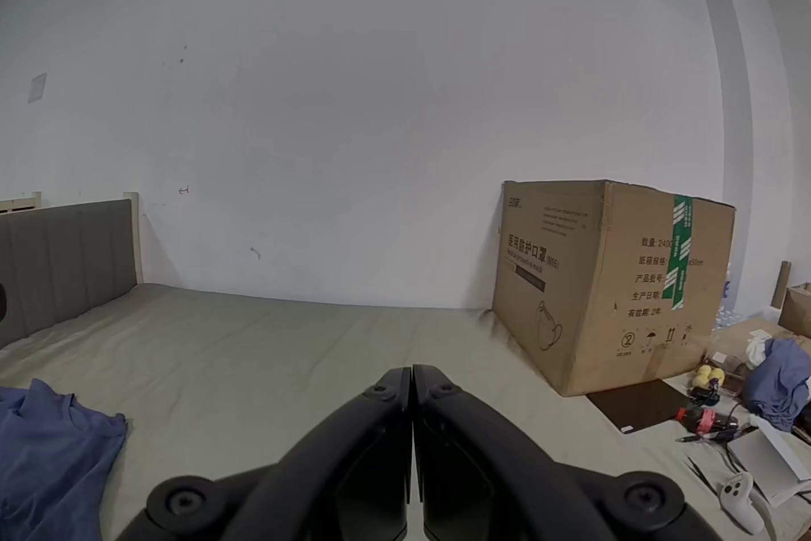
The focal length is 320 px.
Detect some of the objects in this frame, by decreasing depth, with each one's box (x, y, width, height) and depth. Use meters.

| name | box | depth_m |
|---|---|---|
| large cardboard box | [493, 181, 242, 215] | 0.610 |
| dark brown flat board | [588, 380, 102, 54] | 0.562 |

